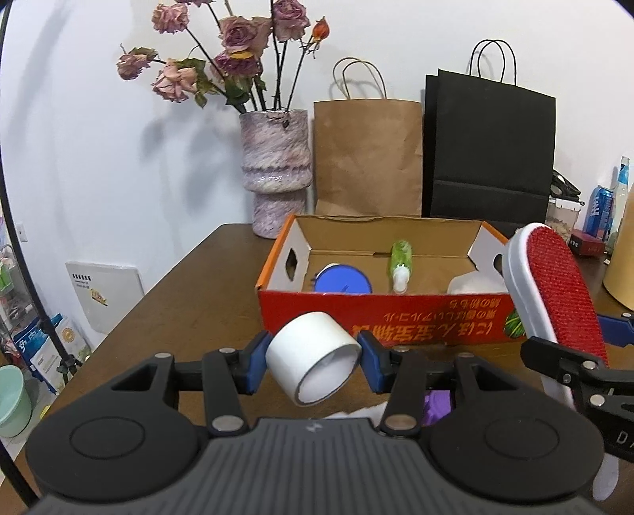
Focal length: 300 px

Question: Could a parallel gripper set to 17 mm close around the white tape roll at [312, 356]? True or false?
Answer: false

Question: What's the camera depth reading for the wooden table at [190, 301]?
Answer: about 372 mm

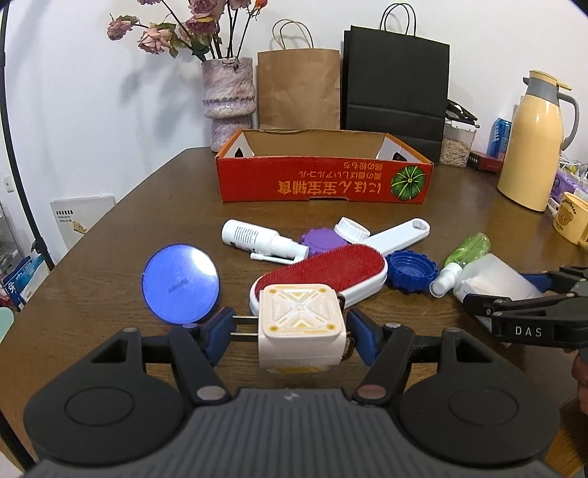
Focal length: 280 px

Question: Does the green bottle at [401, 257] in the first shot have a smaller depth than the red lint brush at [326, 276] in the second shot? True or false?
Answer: false

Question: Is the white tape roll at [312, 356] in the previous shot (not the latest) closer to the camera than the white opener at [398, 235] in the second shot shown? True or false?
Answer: true

